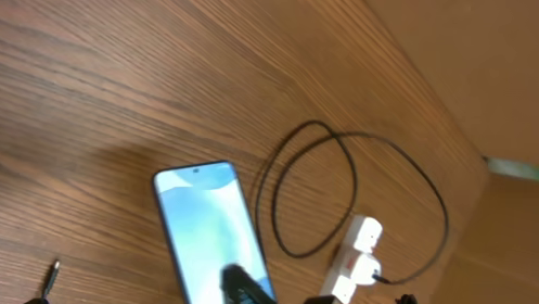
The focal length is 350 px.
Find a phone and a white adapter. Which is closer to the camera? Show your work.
Phone: at (204, 214), depth ~ 27.0 cm
White adapter: at (356, 265), depth ~ 54.5 cm
Comparison: 27.0 < 54.5
Answer: phone
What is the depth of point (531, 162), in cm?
70.9
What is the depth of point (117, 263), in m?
0.389
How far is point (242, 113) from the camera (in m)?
0.425
